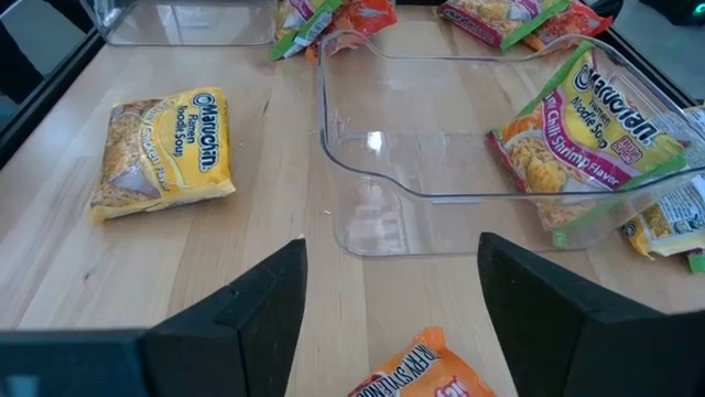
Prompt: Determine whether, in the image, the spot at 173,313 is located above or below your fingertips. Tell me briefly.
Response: The spot at 173,313 appears below the fingertips in the image.

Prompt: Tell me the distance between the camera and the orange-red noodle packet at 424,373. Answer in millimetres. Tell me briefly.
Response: I'd say 196 millimeters.

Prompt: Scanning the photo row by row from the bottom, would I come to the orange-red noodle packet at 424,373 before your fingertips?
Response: Yes.

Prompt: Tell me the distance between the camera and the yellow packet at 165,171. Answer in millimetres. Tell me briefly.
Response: I'd say 284 millimeters.

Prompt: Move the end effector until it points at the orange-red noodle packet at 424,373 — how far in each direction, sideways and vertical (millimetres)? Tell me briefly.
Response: 30 millimeters right and 102 millimeters down should do it.

